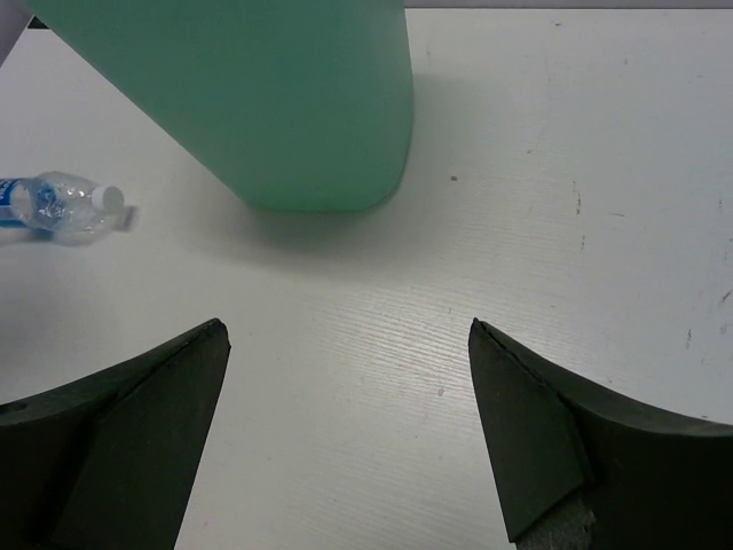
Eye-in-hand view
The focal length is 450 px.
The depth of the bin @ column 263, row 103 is 10.9 in.
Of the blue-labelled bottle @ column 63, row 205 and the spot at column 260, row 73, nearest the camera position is the spot at column 260, row 73.
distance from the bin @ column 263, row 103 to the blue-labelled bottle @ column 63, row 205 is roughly 12.6 in
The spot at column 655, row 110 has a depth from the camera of 15.6 in.
